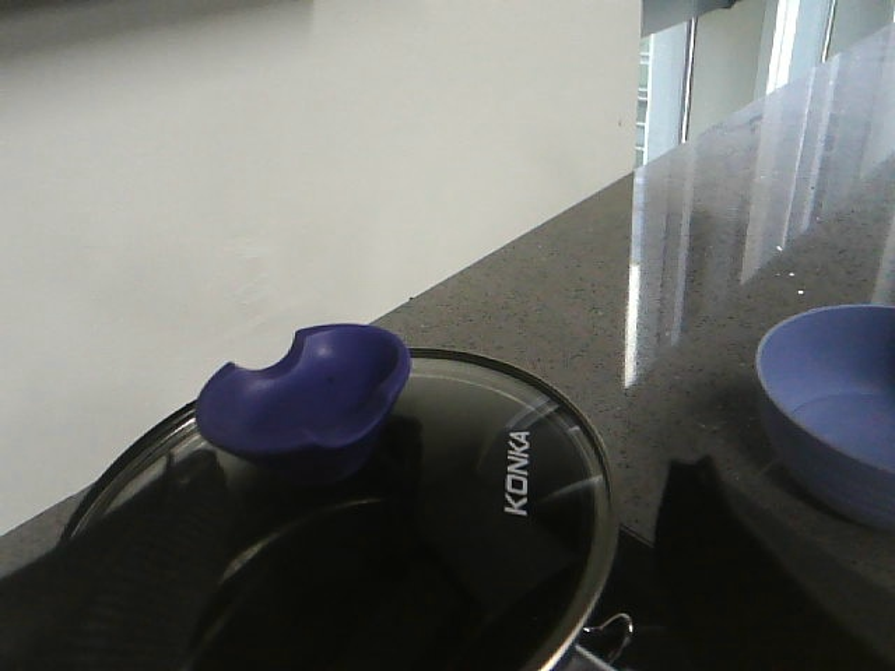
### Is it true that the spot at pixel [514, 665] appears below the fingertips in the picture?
yep

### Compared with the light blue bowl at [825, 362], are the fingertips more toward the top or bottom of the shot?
bottom

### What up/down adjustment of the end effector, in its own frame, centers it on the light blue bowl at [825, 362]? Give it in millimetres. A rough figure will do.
down by 105 mm

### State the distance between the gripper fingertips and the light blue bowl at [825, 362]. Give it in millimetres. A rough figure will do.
376 mm

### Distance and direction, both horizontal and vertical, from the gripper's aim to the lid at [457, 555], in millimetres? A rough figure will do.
right by 4 mm, down by 60 mm

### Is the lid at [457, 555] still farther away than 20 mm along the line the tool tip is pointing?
yep

